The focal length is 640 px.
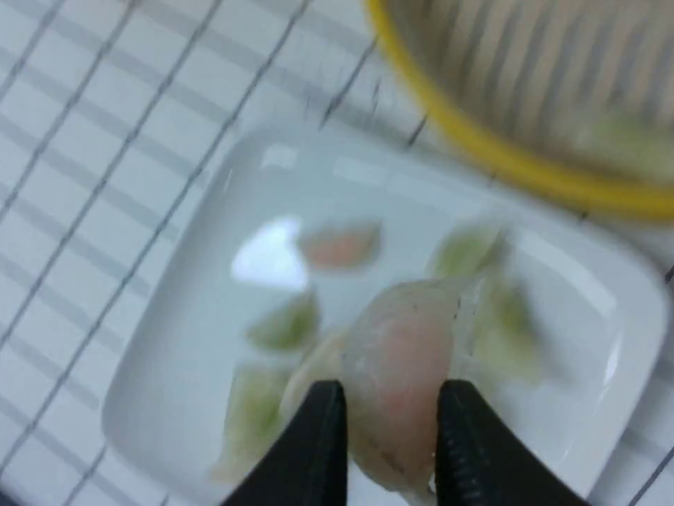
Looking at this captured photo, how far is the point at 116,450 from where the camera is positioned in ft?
1.15

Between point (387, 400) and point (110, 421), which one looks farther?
point (110, 421)

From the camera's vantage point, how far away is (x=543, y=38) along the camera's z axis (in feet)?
1.00

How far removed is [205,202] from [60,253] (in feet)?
0.37

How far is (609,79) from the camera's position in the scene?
29.3 centimetres

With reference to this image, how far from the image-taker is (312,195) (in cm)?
34.1

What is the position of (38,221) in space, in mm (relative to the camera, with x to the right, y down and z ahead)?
(-185, -19, 409)

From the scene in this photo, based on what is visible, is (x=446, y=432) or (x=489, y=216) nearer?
(x=446, y=432)

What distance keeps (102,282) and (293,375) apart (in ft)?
0.47

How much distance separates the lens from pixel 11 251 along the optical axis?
412 mm

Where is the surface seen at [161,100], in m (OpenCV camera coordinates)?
(-0.104, -0.091, 0.387)

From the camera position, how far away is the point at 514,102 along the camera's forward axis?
30.9 centimetres

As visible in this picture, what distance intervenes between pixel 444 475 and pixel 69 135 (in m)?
0.37

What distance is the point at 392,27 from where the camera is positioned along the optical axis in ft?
0.93

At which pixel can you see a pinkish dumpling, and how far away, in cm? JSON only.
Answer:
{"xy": [398, 344], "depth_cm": 12.4}

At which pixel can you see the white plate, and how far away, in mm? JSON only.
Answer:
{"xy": [187, 338], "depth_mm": 357}

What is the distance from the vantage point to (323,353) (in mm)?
324

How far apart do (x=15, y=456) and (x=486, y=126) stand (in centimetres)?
33.9

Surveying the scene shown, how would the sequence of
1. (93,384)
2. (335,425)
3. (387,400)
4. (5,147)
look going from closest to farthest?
(335,425)
(387,400)
(93,384)
(5,147)
